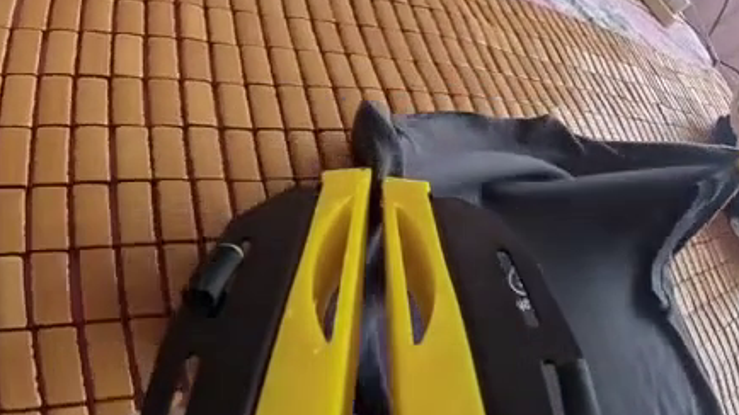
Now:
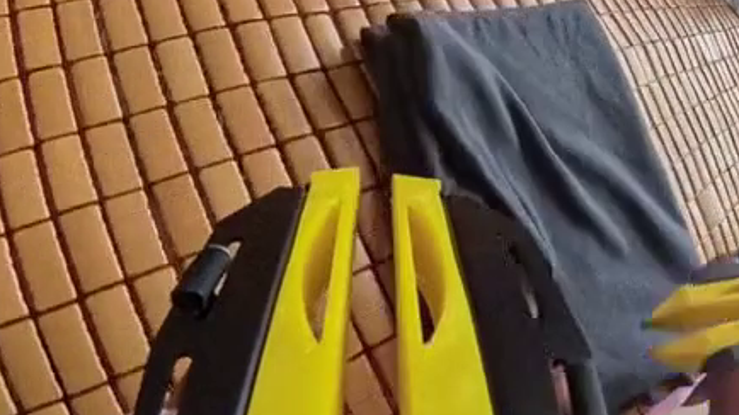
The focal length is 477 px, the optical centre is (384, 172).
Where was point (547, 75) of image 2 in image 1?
out of view
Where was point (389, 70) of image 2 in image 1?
out of view
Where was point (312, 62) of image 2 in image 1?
out of view
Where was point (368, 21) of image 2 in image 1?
out of view
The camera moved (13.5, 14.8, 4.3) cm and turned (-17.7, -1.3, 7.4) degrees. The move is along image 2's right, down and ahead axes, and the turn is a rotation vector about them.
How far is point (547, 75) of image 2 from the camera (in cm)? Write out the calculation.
Match in image 1: out of view, so can't triangulate
Depth by eye ≈ 31.8 cm
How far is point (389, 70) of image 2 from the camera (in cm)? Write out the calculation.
Match in image 1: out of view, so can't triangulate
Depth by eye ≈ 25.4 cm
